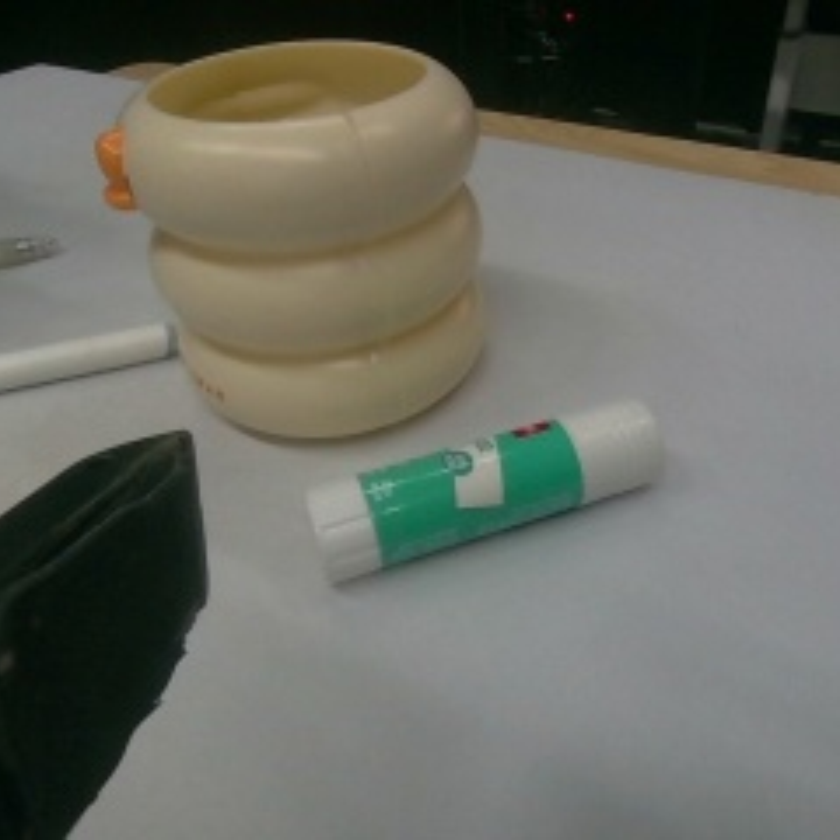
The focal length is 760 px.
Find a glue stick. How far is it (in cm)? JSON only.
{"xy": [421, 505], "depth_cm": 19.1}
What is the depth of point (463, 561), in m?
0.203
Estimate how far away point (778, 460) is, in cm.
23.0
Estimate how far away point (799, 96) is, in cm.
161.8
